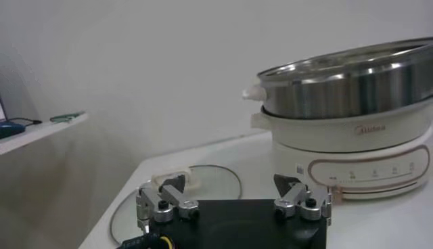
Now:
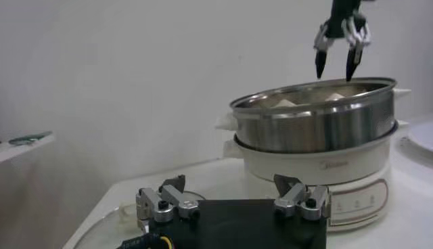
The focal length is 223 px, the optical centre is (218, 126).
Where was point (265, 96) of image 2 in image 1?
[293, 67]
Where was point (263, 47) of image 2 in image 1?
[289, 17]
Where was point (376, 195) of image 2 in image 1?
[416, 162]
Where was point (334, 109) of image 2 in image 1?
[370, 71]
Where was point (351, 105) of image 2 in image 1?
[390, 65]
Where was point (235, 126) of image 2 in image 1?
[262, 96]
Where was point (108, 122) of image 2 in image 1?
[136, 102]
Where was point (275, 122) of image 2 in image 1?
[305, 87]
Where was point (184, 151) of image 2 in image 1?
[209, 128]
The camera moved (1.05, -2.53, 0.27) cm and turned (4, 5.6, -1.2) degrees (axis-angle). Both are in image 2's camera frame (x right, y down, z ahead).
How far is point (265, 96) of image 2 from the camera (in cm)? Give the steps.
Match in image 1: (293, 67)
Lens distortion: small
Without the rotation = (293, 67) rotated by (-4, -5.6, 1.2) degrees = (269, 86)
Disparity in y = 86 − 96 = -10 px
Pixels from centre = 86 − 126 = -40 px
Depth = (focal length × move down − pixels from centre × move ahead) ÷ disparity = (223 × (-2.53) − (-40) × 0.27) ÷ (-10) = (-564.19 − (-10.8)) ÷ (-10) = -553.39 ÷ (-10) = 55.3 cm
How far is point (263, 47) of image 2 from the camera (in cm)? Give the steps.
Match in image 1: (289, 17)
Lens distortion: small
Without the rotation = (289, 17) rotated by (-4, -5.6, 1.2) degrees = (266, 39)
Disparity in y = 39 − 47 = -8 px, too small to triangulate
Estimated depth ≈ 70.7 cm
